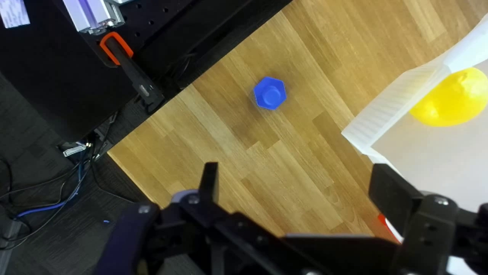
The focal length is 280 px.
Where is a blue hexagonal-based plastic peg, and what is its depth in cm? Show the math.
Position in the image: (270, 94)
Edges: (258, 105), (282, 81)
Apparent span = sqrt((282 - 258)^2 + (105 - 81)^2) = 34 px
Real span ≈ 4.9 cm
Depth = focal length * real span / apparent span = 280 * 4.9 / 34 = 40.4 cm
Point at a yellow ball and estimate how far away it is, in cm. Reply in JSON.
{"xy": [455, 101], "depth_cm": 23.2}
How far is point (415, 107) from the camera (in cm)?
24.2
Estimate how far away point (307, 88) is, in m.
0.421
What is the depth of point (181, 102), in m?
0.434
